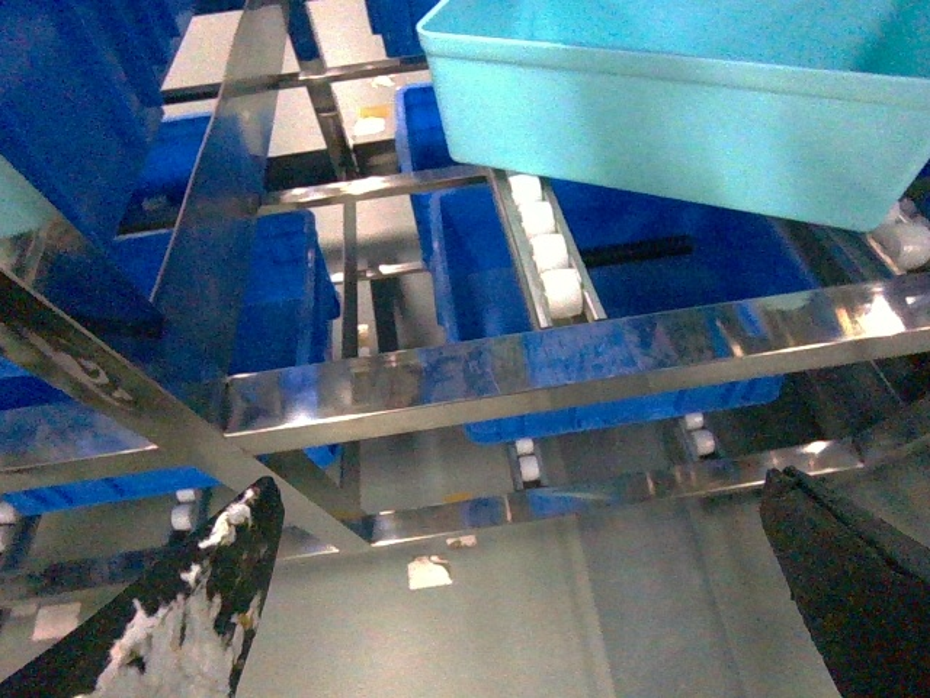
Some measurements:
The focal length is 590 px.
Q1. What depth does the camera see the bin at column 683, row 117 at?
A. 57.4 cm
B. 89.9 cm
C. 36.7 cm
D. 140.6 cm
A1. C. 36.7 cm

Q2. Exercise: find the lateral displacement from the fingertips to the bin at column 683, row 117.
A. 12.2 cm to the left
B. 12.2 cm to the right
A2. B. 12.2 cm to the right

Q3. In the wrist image, what vertical offset does the bin at column 683, row 117 have from the end effector's pointing axis?
A3. 1.4 cm up

